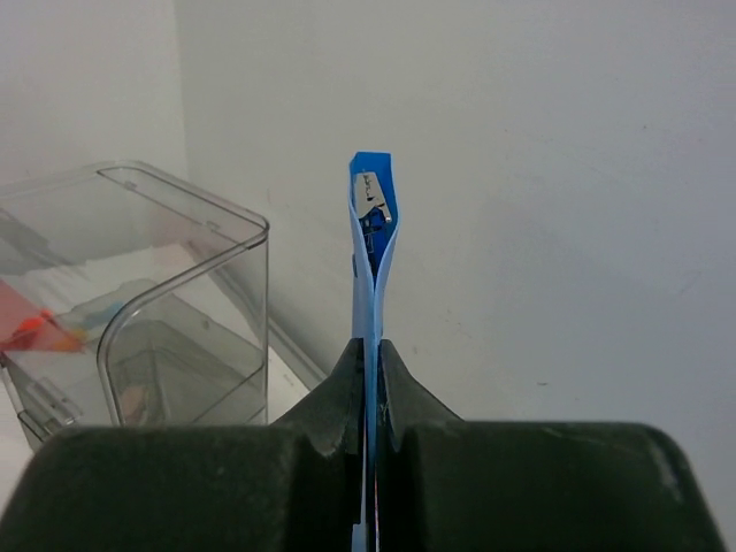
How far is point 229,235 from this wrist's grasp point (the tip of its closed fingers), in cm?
28.8

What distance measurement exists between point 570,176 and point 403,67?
0.754ft

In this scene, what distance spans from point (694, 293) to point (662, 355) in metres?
0.06

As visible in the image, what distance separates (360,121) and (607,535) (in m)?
0.58

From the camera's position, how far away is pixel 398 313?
0.60m

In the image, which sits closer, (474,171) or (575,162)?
(575,162)

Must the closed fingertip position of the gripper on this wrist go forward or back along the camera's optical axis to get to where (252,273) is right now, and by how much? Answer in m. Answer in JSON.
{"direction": "forward", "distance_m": 0.261}

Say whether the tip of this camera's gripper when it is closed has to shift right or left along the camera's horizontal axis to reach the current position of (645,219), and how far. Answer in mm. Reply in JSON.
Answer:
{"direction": "right", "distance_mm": 213}

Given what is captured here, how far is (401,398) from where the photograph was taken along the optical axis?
0.305 feet

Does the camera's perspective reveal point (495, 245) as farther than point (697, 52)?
Yes

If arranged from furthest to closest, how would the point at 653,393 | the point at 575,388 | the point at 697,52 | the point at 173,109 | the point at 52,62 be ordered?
the point at 173,109, the point at 52,62, the point at 575,388, the point at 653,393, the point at 697,52

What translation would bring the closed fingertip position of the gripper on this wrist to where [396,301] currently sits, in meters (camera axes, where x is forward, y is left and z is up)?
(0.446, -0.031, -0.007)

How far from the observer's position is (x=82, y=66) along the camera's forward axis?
83.3cm

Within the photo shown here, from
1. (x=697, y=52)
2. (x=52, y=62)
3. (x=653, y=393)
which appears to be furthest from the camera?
(x=52, y=62)

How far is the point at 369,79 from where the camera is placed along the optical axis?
54.1cm

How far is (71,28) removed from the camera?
79.8cm

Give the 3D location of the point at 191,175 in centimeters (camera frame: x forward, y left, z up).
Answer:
(103.4, 41.9, 23.8)

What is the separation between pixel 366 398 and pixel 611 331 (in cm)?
35.9

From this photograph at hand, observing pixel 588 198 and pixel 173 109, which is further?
pixel 173 109

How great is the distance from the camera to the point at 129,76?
0.89 m

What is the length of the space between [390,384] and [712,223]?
32.5 cm

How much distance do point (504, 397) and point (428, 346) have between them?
11.4 cm

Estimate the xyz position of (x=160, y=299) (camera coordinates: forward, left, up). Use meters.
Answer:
(0.328, 0.155, -0.015)

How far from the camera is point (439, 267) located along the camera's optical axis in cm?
52.3

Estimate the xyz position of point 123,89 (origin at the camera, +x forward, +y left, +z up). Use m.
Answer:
(0.893, 0.499, 0.379)

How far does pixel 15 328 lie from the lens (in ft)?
1.53

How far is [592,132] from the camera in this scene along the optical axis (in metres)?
0.36
